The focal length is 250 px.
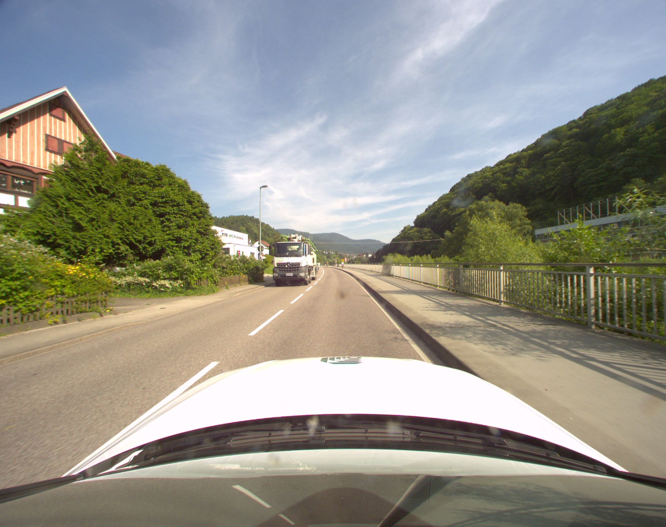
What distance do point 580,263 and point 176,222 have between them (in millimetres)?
18836

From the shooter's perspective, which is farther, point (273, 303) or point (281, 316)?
point (273, 303)

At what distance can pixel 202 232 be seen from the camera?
59.1 ft

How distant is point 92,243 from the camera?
1193 centimetres

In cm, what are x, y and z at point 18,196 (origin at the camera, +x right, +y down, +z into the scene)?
(-1659, -337, 1294)

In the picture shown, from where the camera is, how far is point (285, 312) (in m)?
8.09

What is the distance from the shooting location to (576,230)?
5.29m

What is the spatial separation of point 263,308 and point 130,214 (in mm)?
11086

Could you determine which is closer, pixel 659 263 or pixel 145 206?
pixel 659 263

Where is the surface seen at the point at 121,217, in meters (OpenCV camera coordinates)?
(-11.64, -2.35, 13.41)

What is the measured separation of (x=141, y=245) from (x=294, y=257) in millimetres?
8853

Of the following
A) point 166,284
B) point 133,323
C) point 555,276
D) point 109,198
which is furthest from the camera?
point 109,198

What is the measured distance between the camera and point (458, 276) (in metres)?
9.94

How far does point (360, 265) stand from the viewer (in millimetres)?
45712

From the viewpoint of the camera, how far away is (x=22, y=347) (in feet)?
7.77

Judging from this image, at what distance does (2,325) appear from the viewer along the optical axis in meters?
2.32

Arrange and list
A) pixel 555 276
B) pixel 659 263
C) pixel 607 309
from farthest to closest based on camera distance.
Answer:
pixel 555 276 > pixel 607 309 > pixel 659 263

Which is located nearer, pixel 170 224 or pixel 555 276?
pixel 555 276

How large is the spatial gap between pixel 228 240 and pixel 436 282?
3878 cm

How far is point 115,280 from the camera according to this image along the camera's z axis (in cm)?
774

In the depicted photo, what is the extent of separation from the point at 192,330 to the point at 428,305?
20.9ft

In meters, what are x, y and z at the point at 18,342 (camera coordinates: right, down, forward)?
(-2.97, 0.74, 2.32)

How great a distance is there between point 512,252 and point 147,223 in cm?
1856
